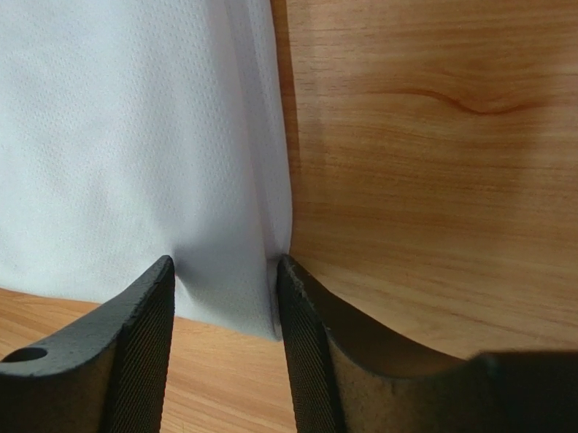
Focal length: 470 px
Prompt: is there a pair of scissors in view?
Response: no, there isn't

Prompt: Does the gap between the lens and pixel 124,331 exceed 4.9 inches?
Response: nope

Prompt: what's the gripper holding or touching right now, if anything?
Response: it's got the edge of a white fabric item between its fingers.

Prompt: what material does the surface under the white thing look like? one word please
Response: wood

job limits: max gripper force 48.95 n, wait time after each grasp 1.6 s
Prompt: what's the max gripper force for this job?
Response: the max gripper force is 48.95 n.

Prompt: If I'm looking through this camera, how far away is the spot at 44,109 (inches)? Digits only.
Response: 5.7

